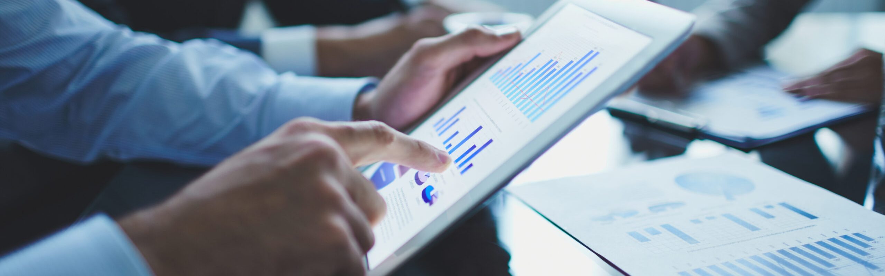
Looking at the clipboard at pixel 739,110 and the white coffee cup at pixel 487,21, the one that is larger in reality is the clipboard.
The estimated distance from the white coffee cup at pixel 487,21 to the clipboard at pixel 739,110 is 29 centimetres.
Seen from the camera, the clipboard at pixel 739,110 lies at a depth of 58 centimetres.
